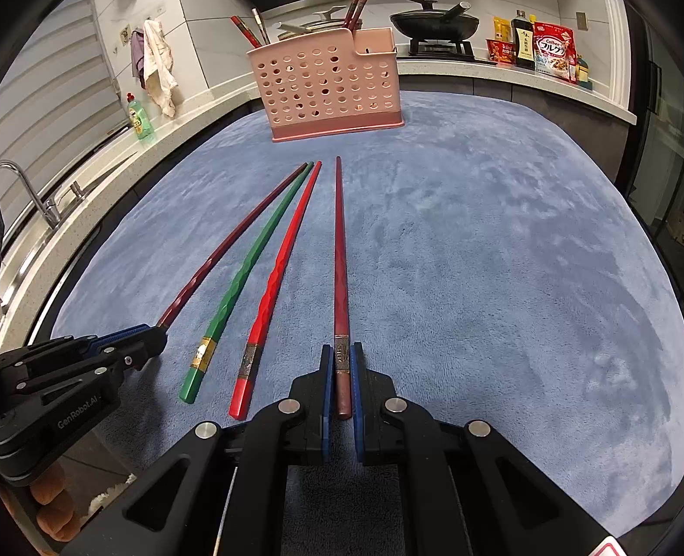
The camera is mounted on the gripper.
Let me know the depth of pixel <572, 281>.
Maybe 4.9 inches.
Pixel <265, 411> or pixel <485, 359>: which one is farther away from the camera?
Pixel <485, 359>, I'd say.
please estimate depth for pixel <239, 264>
The depth is 7.1 inches.
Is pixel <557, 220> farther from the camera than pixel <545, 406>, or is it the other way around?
It would be pixel <557, 220>.
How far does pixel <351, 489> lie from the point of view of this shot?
I'd say 3.3 inches.
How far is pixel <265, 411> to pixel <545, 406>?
Looks like 4.7 inches.
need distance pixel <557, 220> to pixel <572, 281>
roughly 2.5 inches
